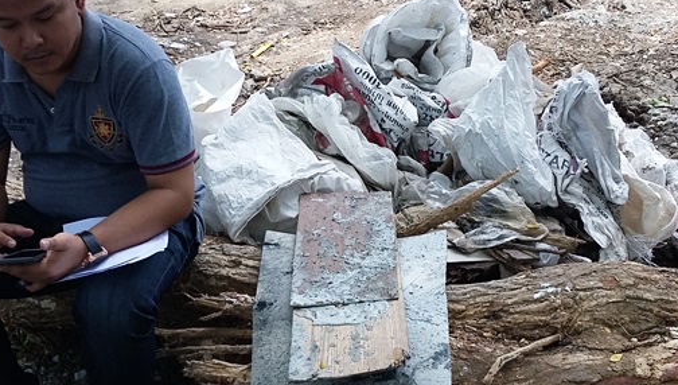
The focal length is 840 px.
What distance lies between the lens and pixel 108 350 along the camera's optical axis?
6.96 feet

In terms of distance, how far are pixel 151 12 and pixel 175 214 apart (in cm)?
383

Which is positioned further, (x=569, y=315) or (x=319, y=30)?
(x=319, y=30)

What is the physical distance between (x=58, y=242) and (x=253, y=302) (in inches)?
22.3

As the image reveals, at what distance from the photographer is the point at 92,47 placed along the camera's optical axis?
7.01 ft

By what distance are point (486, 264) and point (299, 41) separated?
291 cm

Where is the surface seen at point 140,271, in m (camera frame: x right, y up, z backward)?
(-0.51, -0.20, -2.18)

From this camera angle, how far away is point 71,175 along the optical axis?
7.63 feet

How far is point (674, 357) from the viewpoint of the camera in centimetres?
214

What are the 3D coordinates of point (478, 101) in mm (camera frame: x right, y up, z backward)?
(519, 337, -3155)

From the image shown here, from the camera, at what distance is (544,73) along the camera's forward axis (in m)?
4.65

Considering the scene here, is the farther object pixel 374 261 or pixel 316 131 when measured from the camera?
pixel 316 131

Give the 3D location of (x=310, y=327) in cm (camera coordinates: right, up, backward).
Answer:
(-7, -35, -215)

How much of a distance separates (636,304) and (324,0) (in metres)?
4.10

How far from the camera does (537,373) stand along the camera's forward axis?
2144 millimetres

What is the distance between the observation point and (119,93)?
2.16 metres

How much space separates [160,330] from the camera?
243cm

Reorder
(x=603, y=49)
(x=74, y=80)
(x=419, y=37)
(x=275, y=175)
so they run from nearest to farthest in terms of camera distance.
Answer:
(x=74, y=80), (x=275, y=175), (x=419, y=37), (x=603, y=49)

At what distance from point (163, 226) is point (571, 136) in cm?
165

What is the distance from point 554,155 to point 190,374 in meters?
1.59

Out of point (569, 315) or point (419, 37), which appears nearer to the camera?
point (569, 315)

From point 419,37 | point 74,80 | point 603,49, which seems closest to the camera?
point 74,80

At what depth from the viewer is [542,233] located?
280 centimetres
